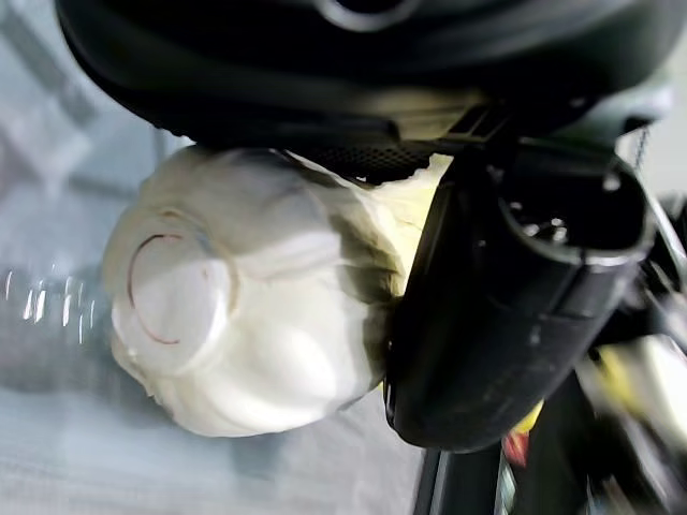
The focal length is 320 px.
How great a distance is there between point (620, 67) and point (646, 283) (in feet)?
0.51

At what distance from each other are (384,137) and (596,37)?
33mm

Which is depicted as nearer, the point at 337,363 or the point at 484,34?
the point at 484,34

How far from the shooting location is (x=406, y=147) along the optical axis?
6.6cm

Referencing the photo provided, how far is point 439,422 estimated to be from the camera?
0.229 feet

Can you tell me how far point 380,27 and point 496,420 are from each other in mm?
73

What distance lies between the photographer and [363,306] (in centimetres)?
6.9

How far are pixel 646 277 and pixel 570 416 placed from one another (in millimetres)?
81

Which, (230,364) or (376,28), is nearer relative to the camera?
(376,28)

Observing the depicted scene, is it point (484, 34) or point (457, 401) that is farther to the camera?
point (457, 401)

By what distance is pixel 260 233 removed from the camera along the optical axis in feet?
0.21

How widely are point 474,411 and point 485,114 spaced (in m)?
0.06

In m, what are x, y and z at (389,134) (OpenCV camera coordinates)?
(0.005, -0.026, 0.060)

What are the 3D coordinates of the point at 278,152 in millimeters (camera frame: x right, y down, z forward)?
(-18, -26, 71)

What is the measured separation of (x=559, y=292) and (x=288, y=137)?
0.06 m

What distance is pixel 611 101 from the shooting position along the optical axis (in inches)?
1.93

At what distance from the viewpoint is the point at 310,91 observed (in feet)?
0.17

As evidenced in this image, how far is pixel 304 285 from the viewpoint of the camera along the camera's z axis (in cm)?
6.4

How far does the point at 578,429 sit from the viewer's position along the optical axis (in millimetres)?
172

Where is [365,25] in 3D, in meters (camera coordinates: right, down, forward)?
(0.001, -0.031, 0.041)

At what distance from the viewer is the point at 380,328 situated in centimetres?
7.1
